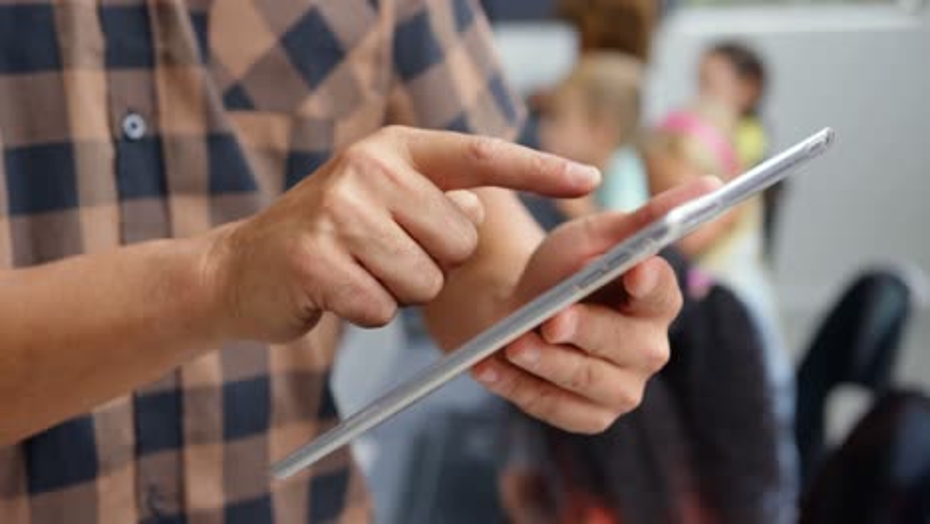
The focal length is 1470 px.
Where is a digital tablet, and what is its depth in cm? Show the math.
Location: (559, 298)
Endpoints: (273, 473), (829, 131)
Size in pixels = sqrt((829 - 273)^2 + (473 - 131)^2) = 653 px
Actual size: about 23.5 cm
Depth = focal length * actual size / size in pixels = 1470 * 23.5 / 653 = 52.9 cm
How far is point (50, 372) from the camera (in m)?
0.57
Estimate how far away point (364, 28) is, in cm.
68.3
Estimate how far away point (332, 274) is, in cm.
53.9
